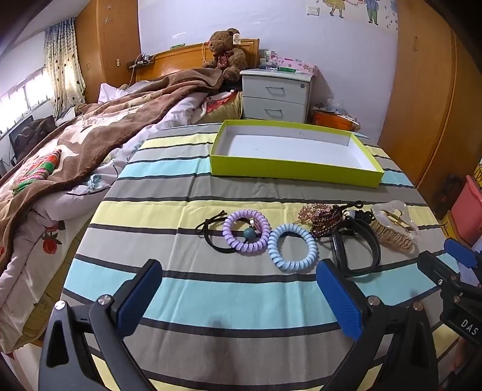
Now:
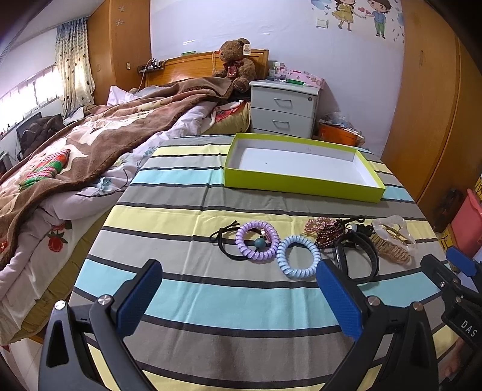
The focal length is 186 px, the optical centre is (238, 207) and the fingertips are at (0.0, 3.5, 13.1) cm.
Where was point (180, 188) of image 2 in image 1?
[166, 180]
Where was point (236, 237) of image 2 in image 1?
[223, 228]
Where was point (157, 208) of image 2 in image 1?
[143, 201]
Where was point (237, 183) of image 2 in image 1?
[225, 171]
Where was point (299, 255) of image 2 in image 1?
[293, 245]
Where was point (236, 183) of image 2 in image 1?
[223, 171]
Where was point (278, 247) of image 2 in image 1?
[269, 237]
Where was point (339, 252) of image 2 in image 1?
[336, 241]
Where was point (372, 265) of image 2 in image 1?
[373, 254]
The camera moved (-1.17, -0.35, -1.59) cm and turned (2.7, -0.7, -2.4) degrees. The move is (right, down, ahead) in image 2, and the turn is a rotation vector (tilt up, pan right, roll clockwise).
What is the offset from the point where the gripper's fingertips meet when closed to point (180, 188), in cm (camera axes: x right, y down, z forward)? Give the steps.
In image 1: (166, 180)
Lens distortion: too large to triangulate
Depth: about 28.5 cm
Right of the camera: about -9.3 cm
Down from the camera: about -2.9 cm
From the fingertips = (right, down, depth) - fingertips = (-9.3, -2.9, 28.5) - (0.0, 3.5, 13.1) = (-9.3, -6.4, 15.4) cm
Between the fingers? no
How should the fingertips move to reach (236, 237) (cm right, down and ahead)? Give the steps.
In image 1: (223, 228)
Lens distortion: small
With the camera's turn undone = (223, 228) rotated by (-2.7, 0.7, 2.4) degrees = (224, 236)
Shift in x = 224 - 236 = -12 px
Pixels from centre = 224 - 238 = -14 px
Depth = (focal length * move right - pixels from centre * move ahead) / shift = (186 * (-1.17) - (-14) * (-1.59)) / (-12) = (-217.62 - 22.26) / (-12) = -239.88 / (-12) = 20.0 cm
Right of the camera = (x - centre x) * depth / focal length = (236 - 238) * 20.0 / 186 = -0.2 cm
Down from the camera = (y - centre y) * depth / focal length = (237 - 207) * 20.0 / 186 = 3.2 cm
From the fingertips = (right, down, depth) - fingertips = (-0.2, 3.2, 20.0) - (0.0, 3.5, 13.1) = (-0.2, -0.3, 6.9) cm
Between the fingers? no
